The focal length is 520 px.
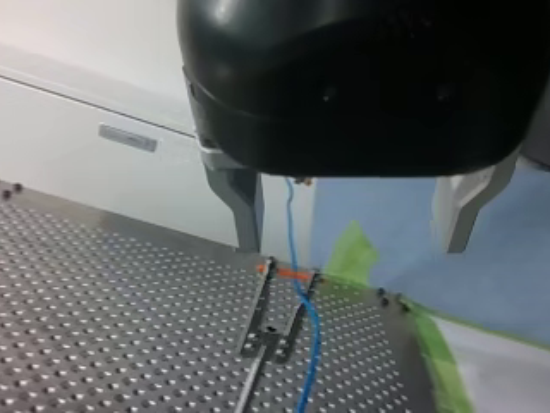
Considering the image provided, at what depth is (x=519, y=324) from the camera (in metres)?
0.855

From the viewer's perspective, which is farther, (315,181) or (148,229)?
(315,181)

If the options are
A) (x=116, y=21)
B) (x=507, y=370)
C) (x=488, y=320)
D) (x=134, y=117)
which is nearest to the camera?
(x=507, y=370)

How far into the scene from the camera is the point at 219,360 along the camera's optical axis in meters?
0.473

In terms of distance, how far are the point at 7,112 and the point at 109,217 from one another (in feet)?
1.909

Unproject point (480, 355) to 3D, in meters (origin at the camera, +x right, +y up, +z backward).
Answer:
(0.260, -0.189, -0.644)

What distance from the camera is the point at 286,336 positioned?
1.011ft

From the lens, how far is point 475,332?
2.328 feet

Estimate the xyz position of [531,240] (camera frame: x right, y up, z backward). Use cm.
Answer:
(50.3, -6.5, -99.5)

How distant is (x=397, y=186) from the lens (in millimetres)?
1091

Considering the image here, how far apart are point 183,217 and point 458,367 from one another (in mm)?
730

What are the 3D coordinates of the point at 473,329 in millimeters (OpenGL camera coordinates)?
(283, -175, -725)

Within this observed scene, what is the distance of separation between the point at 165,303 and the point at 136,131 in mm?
670

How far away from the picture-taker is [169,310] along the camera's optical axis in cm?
52.7

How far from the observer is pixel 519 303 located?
2.906 feet

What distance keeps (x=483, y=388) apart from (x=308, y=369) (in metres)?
0.220

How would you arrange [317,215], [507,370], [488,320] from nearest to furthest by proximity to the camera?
[507,370] → [488,320] → [317,215]

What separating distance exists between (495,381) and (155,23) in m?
1.080

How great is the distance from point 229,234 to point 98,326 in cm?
71.1

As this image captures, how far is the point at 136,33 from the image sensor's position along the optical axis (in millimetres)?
1287

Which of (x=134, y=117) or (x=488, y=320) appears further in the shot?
(x=134, y=117)

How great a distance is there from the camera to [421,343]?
0.621 metres
